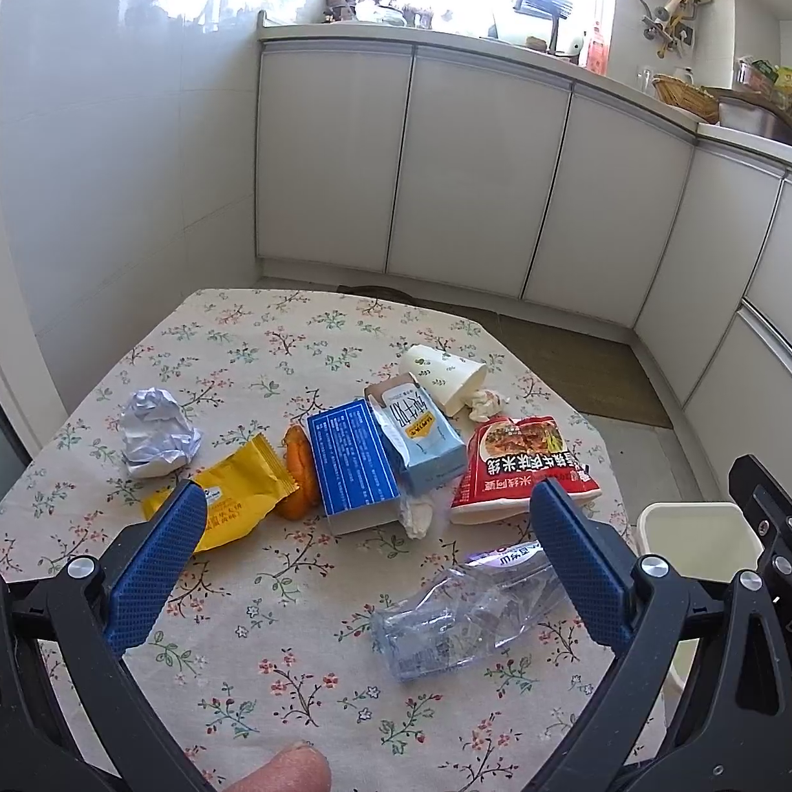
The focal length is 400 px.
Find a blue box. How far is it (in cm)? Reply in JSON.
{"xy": [354, 475], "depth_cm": 29.3}
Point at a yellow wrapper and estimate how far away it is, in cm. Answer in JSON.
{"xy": [246, 483], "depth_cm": 30.4}
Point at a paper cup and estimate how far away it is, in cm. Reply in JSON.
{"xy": [447, 379], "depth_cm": 41.4}
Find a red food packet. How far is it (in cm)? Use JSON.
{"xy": [512, 454], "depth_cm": 31.2}
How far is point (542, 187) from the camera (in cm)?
87.3
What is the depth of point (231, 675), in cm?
20.0
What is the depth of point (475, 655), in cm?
21.0
